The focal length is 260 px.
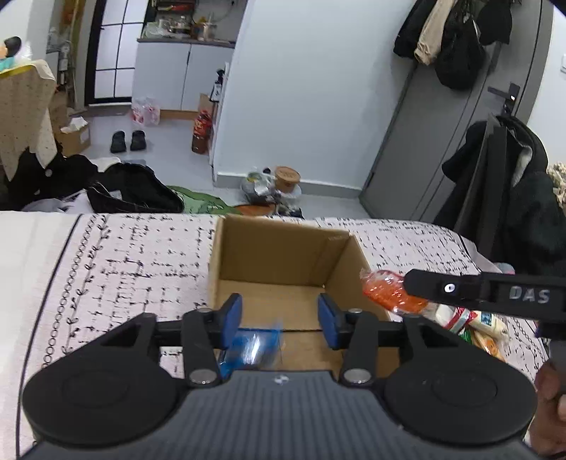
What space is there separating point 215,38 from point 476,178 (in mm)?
2397

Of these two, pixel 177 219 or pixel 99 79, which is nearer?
pixel 177 219

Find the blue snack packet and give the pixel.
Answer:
[251, 349]

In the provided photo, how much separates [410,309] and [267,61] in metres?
1.243

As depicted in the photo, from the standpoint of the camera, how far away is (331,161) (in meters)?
1.460

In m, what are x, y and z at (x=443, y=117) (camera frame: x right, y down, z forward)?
(0.789, -0.575, 0.999)

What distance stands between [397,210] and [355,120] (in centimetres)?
54.4

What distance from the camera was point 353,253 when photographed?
28.9 centimetres

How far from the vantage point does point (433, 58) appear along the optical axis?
2.775 ft

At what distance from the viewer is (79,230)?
0.314m

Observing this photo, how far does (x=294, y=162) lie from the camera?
55.97 inches

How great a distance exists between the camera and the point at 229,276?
0.318 metres

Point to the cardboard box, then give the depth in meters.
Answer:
[283,255], 0.307 meters

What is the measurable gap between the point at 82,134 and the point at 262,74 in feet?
4.005

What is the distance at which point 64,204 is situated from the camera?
0.779 metres

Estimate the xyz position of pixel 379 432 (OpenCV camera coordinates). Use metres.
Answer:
(0.020, 0.040, 0.039)

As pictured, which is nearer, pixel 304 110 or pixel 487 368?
pixel 487 368

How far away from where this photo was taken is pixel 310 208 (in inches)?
56.61

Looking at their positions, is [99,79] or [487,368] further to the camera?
[99,79]
